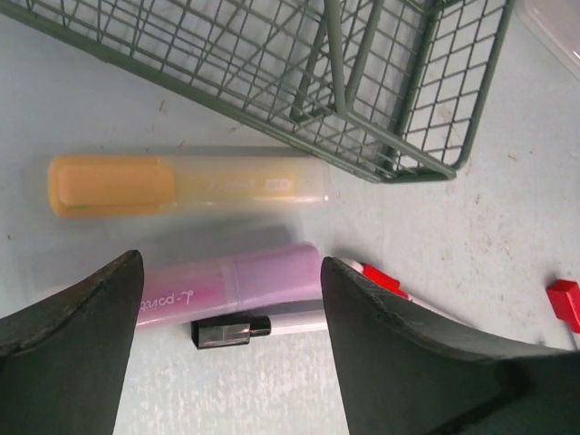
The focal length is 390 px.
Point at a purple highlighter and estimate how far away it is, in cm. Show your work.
Pixel: (200, 290)
Endpoints: (223, 258), (233, 312)
Apparent size = √((233 - 223)² + (312 - 258)²) = 55 px
True size ≈ 2.1 cm
Distance from the camera = focal length · true size / apparent size = 390 · 2.1 / 55 = 14.9 cm
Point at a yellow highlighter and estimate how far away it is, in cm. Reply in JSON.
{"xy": [99, 185], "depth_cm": 14.2}
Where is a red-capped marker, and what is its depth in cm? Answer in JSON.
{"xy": [563, 292], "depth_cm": 23.6}
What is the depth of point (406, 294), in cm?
20.2
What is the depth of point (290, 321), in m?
0.176
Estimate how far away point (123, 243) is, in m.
0.162
